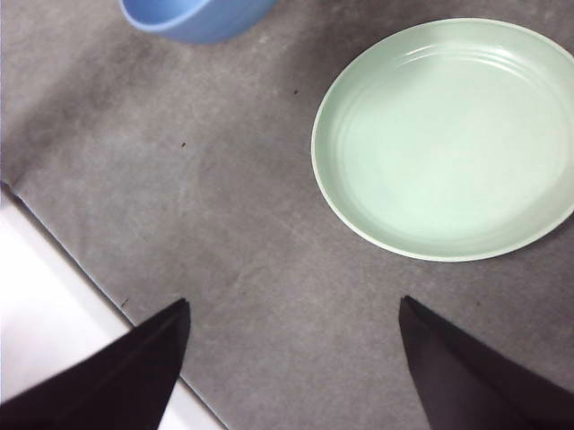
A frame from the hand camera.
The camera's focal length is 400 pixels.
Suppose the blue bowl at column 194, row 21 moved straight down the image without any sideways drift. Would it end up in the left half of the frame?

Yes

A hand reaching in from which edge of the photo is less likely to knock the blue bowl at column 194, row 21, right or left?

Right

